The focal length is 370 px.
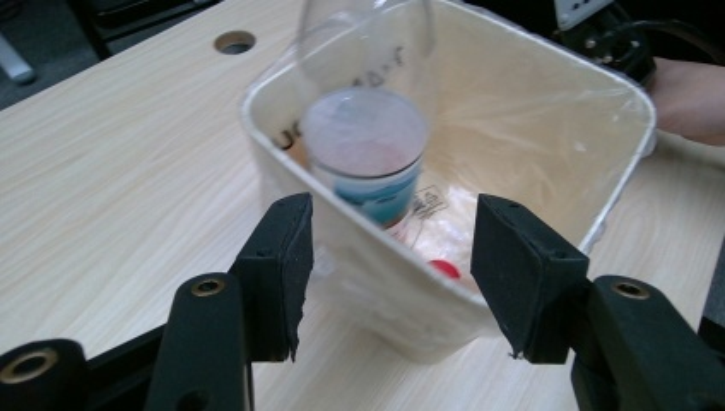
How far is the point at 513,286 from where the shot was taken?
0.275ft

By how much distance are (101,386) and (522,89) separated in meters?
0.243

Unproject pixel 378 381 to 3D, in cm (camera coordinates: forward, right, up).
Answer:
(24.1, 1.0, -11.4)

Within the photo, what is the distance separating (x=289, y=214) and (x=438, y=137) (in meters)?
0.230

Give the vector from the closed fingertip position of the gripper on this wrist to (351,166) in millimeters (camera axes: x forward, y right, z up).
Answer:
(49, -15, 24)

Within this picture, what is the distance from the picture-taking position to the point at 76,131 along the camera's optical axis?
0.357m

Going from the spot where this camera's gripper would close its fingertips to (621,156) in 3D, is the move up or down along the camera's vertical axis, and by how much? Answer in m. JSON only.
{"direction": "up", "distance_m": 0.031}

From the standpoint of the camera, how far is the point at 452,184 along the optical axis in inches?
12.53

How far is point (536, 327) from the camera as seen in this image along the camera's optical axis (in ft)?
0.251

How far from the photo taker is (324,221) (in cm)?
15.3

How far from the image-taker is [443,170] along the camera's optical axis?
319mm

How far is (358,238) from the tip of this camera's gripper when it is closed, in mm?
33

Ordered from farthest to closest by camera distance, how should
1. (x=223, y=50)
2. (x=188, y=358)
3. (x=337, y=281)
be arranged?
(x=223, y=50)
(x=337, y=281)
(x=188, y=358)

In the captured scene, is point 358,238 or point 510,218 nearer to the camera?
point 510,218

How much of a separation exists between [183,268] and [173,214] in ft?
0.171

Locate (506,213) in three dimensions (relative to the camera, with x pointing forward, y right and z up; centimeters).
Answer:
(9.2, 3.6, -0.2)

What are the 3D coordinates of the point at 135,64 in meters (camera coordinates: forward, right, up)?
(0.416, -0.256, 0.160)

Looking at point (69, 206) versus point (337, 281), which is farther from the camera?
point (69, 206)

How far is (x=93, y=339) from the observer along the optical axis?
0.251 meters

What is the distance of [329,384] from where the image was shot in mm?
239

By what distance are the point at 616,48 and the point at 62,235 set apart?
0.461 m

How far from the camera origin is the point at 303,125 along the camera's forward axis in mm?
167

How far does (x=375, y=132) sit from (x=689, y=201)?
1.112 feet

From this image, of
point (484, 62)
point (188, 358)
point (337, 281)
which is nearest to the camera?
point (188, 358)

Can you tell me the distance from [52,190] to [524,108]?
0.383m

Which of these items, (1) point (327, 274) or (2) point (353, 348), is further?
(2) point (353, 348)

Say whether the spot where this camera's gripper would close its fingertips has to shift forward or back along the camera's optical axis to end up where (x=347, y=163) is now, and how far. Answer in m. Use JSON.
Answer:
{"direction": "forward", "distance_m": 0.048}
